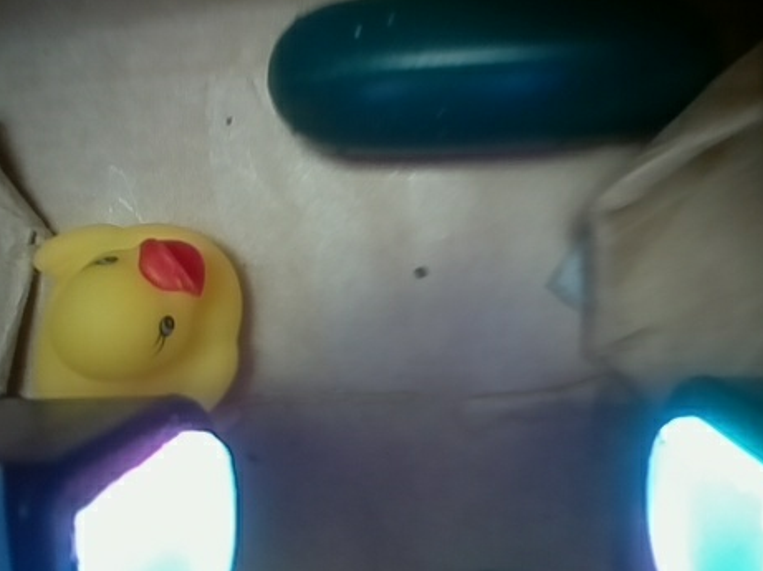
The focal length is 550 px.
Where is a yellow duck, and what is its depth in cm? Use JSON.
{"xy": [141, 316], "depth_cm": 7.5}
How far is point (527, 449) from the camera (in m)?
0.10
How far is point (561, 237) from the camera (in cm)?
10.0
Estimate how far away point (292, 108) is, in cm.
8.7
